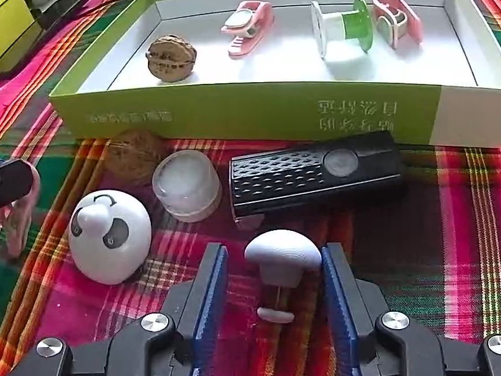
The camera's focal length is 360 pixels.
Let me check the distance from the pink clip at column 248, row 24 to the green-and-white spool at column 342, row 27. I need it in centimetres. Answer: 6 centimetres
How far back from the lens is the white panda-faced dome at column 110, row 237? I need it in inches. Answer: 5 inches
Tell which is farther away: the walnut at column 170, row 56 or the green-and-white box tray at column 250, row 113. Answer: the walnut
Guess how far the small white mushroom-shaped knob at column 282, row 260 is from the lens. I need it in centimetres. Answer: 11 centimetres
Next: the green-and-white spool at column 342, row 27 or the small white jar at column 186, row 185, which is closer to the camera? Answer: the small white jar
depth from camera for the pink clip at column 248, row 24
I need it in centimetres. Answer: 22 centimetres
